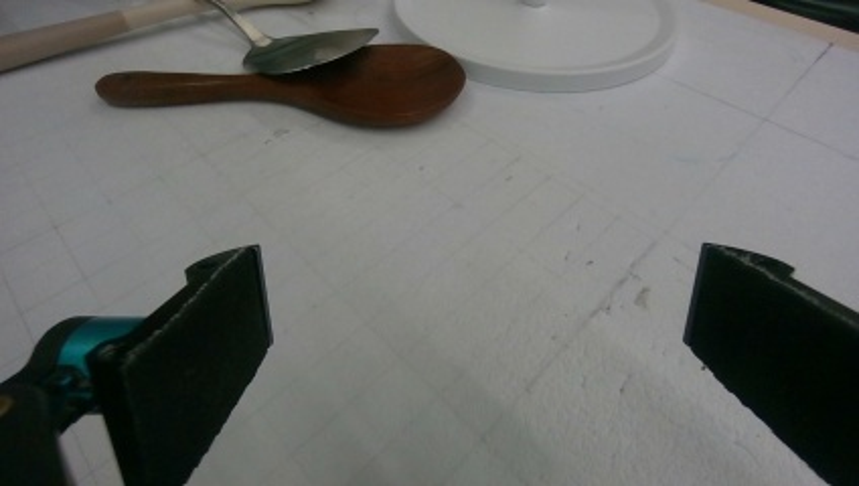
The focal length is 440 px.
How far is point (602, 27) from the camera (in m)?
0.304
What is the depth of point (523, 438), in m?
0.145
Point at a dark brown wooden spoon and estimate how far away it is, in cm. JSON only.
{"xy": [389, 86], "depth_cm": 25.6}
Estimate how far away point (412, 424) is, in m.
0.147
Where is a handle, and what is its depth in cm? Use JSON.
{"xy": [27, 45], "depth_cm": 27.4}
